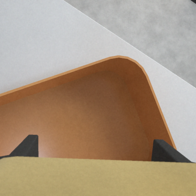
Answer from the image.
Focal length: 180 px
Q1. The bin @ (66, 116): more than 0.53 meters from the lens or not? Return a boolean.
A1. False

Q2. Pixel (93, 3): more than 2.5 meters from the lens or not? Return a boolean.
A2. False

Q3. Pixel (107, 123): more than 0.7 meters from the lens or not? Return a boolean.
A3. False

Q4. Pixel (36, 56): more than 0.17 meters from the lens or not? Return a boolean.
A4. True

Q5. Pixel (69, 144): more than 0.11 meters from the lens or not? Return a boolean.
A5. True

